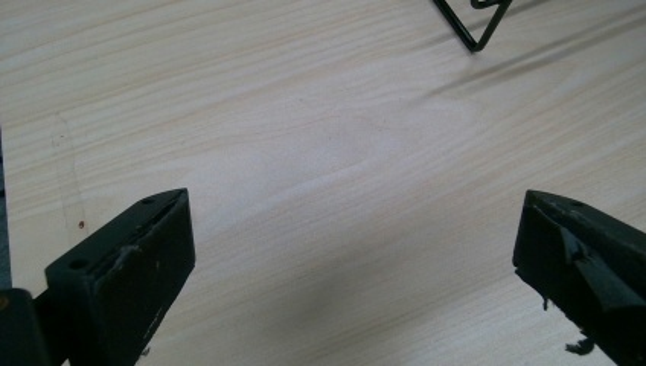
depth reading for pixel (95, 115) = 18.0 cm
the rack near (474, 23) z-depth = 19.0 cm
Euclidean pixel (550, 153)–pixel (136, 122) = 21.6 cm
